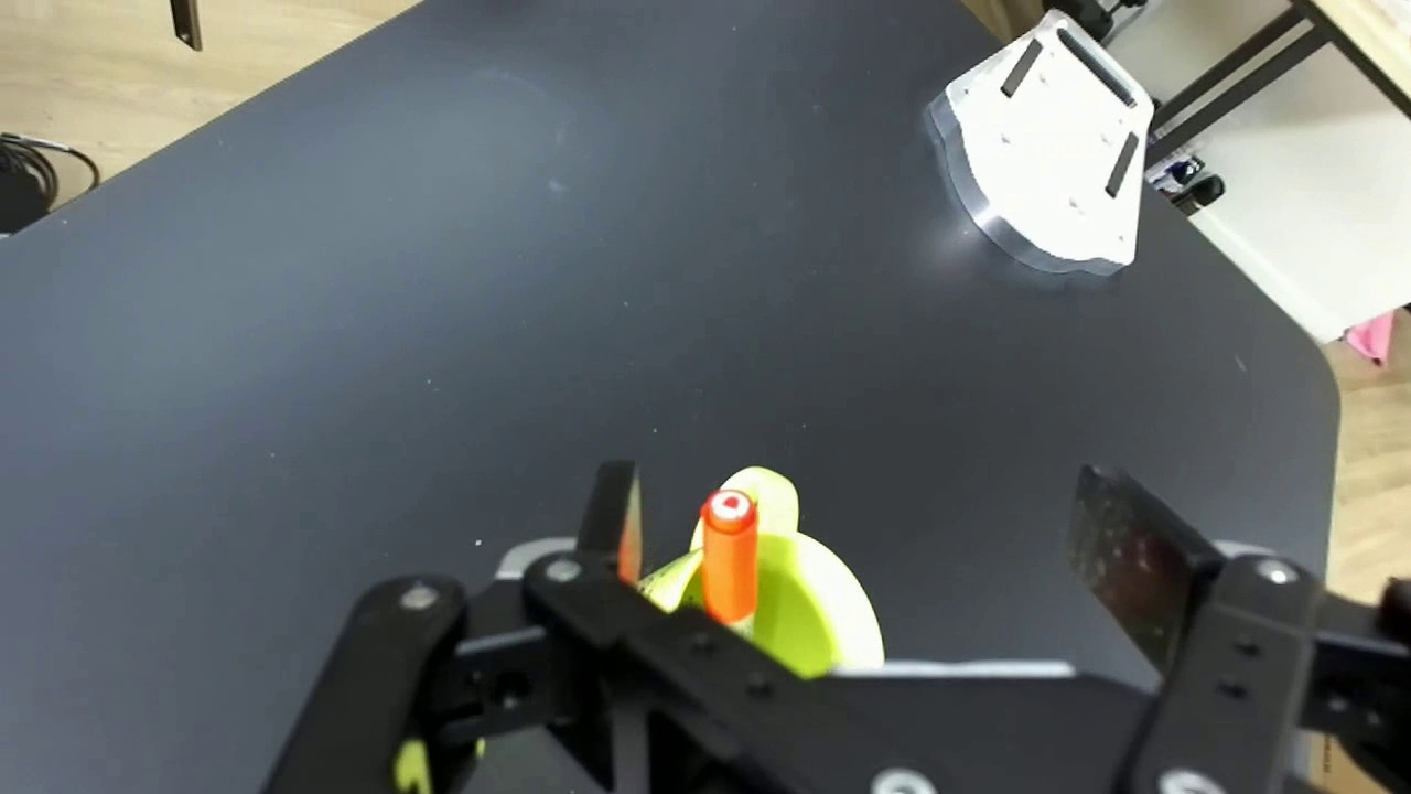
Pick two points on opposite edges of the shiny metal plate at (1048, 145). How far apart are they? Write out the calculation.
Real span ≈ 19.1 cm
Edge pixels: (990, 57), (1133, 261)
Apparent span = √((1133 − 990)² + (261 − 57)²) = 249 px
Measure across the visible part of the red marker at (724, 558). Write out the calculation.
Real span ≈ 1.8 cm
Edge pixels: (701, 558), (757, 558)
Apparent span = 757 − 701 = 56 px
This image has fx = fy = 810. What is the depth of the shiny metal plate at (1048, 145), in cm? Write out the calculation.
Depth = focal length × real span ÷ apparent span = 810 × 19.1 ÷ 249 = 62.1 cm
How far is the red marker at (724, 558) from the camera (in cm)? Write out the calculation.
Depth = focal length × real span ÷ apparent span = 810 × 1.8 ÷ 56 = 26.0 cm
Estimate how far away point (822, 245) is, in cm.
49.6
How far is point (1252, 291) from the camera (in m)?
0.706
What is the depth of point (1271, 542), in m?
0.582
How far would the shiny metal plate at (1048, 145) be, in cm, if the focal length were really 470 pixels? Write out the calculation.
Depth = focal length × real span ÷ apparent span = 470 × 19.1 ÷ 249 = 36.1 cm
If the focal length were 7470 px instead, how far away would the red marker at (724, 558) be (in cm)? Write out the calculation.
Depth = focal length × real span ÷ apparent span = 7470 × 1.8 ÷ 56 = 240.1 cm
